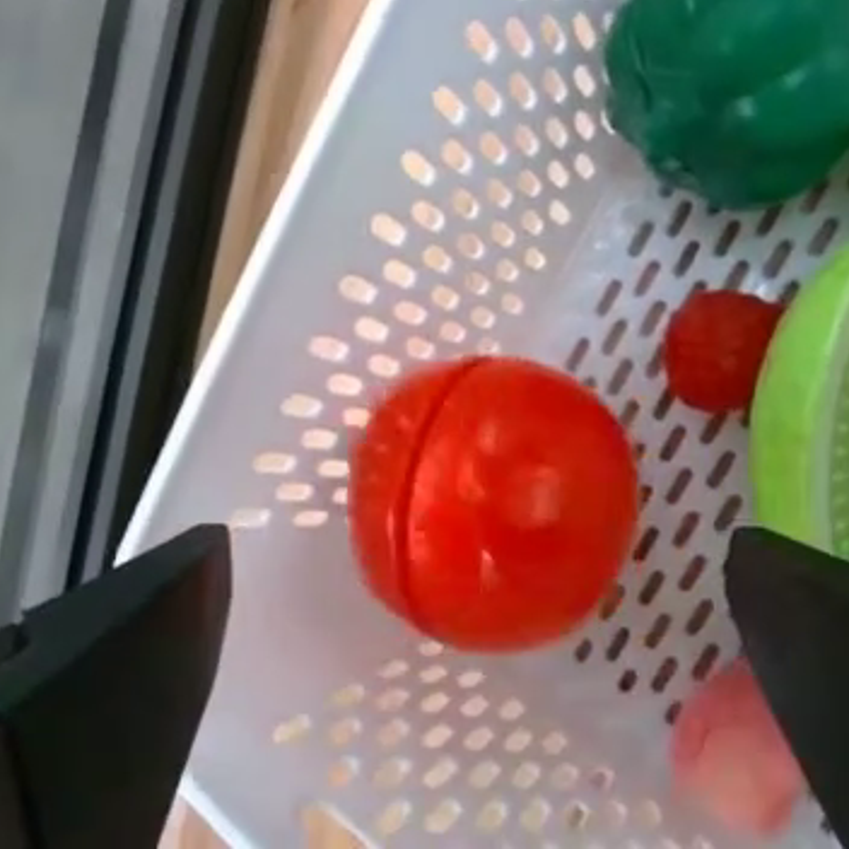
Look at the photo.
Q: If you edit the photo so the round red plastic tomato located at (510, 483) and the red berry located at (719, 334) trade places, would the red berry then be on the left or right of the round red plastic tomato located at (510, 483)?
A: left
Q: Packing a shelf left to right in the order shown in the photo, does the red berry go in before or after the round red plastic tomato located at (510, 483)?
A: after
